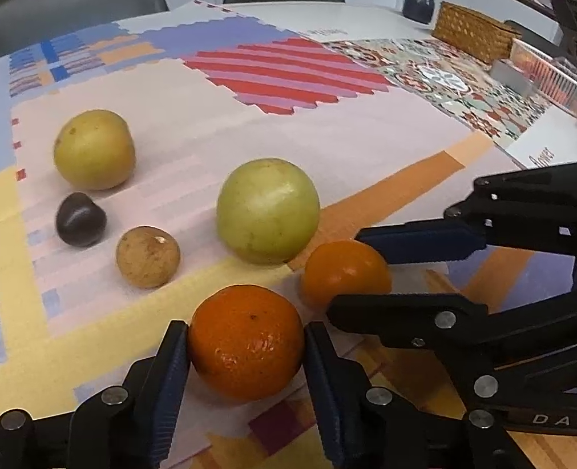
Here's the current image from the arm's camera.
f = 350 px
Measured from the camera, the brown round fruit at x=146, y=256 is 0.136 metres away.
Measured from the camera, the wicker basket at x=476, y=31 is 0.584 metres away.
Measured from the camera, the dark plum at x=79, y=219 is 0.147 metres away.
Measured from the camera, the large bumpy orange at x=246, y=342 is 0.102 metres away.
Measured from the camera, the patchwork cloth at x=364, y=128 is 0.279 metres away.
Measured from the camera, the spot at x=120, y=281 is 0.149 metres away.
